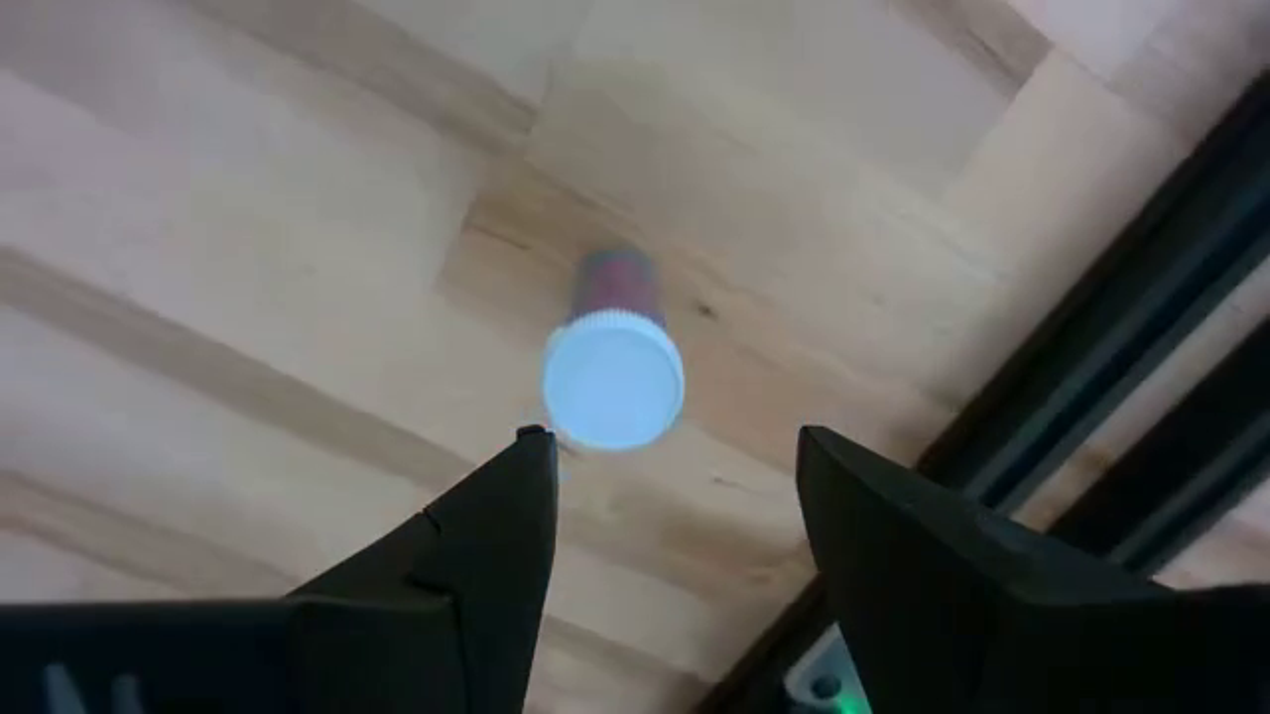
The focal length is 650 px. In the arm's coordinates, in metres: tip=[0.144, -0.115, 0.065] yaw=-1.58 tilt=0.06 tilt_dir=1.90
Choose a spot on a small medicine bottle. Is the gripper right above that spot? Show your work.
Small medicine bottle: pixel (614, 357)
Spot straight below the gripper: (683, 315)
Gap right in the image ≈ -0.015 m
Gap up in the image ≈ 0.011 m (measured in the arm's xy plane; from this camera angle, the point appears below the landing spot)
Image right, in the arm's axes = (cos(yaw), sin(yaw)) = (cos(-1.58), sin(-1.58)) = (-0.009, -1.000)
Image up, in the arm's axes = (-sin(yaw), cos(yaw)) = (1.000, -0.009)
Move = gap right · image right + gap up · image up = -0.015 · (-0.009, -1.000) + 0.011 · (1.000, -0.009) = (0.011, 0.015) m
Target = tip + move = (0.144, -0.115) + (0.011, 0.015) = (0.155, -0.100) m
Length of the move = √(0.011² + 0.015²) = 0.019 m
Lined up (within 0.02 m)? 0.019 < 0.02, so yes
